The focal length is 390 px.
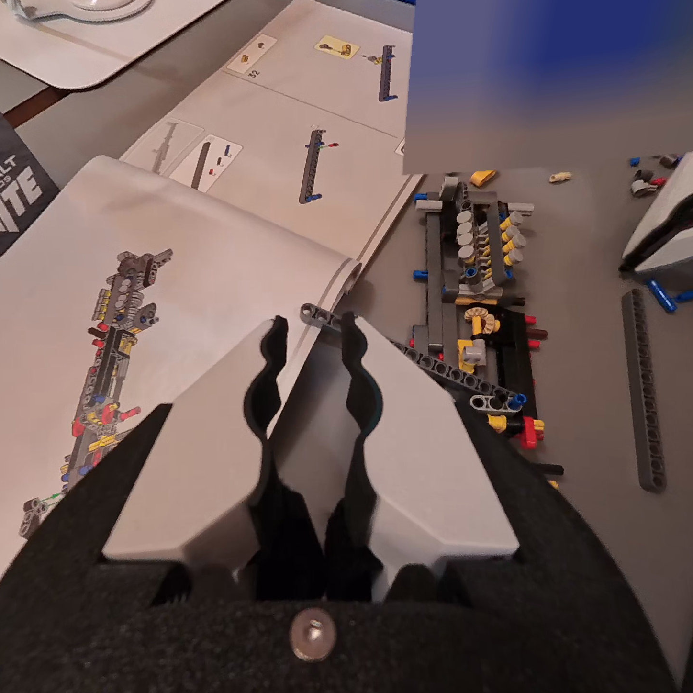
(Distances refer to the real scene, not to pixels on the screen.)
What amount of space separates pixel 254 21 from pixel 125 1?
4.46 inches

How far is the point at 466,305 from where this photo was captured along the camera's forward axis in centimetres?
24.2

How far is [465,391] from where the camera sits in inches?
7.93

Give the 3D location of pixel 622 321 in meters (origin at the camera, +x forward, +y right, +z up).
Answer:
(0.247, 0.165, 0.013)

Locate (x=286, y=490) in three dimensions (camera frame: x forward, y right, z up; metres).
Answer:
(0.183, -0.030, -0.071)

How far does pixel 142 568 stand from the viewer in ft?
0.186

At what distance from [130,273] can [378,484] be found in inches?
8.19

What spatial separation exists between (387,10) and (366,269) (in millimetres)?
302

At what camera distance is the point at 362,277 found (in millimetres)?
246

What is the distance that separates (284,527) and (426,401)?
11.6cm

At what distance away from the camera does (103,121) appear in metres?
0.290

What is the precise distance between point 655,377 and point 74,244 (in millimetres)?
347

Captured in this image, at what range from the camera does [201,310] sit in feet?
0.685

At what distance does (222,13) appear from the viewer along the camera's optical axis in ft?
1.202

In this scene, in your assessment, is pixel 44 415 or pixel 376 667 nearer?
pixel 376 667

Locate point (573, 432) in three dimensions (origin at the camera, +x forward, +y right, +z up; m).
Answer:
(0.211, 0.119, -0.047)

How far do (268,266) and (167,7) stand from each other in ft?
1.052

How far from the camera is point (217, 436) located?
0.083 meters

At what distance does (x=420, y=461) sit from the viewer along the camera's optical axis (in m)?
0.080
